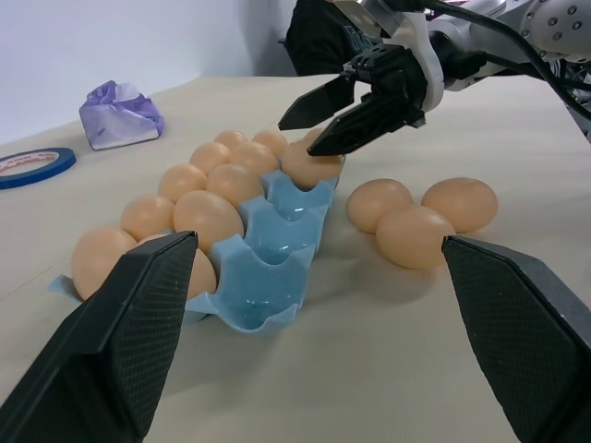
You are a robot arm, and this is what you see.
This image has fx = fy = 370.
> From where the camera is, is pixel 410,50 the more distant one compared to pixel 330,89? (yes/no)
no
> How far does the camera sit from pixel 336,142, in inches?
10.5
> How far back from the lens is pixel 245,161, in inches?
11.7
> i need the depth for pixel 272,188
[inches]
10.6
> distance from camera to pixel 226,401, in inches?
6.1
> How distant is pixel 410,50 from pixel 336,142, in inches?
3.1
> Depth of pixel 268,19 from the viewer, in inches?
42.9
